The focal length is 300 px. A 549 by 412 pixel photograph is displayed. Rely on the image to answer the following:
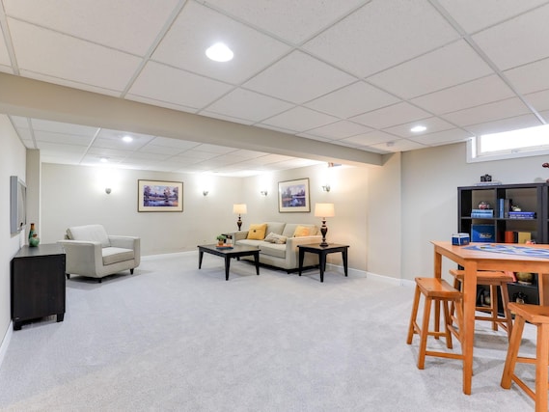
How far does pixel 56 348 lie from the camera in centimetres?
265

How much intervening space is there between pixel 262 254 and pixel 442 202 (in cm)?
344

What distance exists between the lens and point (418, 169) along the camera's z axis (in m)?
4.69

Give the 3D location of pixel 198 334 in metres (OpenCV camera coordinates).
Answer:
(-0.76, 1.28, 2.96)

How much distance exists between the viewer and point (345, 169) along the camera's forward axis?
232 inches

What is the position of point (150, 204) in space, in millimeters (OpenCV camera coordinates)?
(-3045, -46, 7256)

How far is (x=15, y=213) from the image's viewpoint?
3088 mm

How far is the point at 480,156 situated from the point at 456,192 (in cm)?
55

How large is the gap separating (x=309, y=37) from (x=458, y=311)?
2233mm

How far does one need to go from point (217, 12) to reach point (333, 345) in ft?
8.76

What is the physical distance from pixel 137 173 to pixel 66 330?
15.4 ft

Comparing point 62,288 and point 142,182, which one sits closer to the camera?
point 62,288

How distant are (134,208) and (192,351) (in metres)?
5.31

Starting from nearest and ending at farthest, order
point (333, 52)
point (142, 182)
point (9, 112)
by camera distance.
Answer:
point (333, 52) < point (9, 112) < point (142, 182)

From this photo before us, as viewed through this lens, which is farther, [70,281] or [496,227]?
[70,281]

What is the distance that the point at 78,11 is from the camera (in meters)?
1.43

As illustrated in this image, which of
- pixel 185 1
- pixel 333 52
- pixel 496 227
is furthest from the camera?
pixel 496 227

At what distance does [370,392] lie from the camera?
2.04 meters

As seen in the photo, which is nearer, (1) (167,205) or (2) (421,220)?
(2) (421,220)

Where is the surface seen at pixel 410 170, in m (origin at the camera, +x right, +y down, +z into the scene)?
(2.18, -0.57, 4.79)

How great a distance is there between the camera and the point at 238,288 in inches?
183

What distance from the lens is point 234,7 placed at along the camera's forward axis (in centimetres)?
142

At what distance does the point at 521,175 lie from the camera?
3.72 m
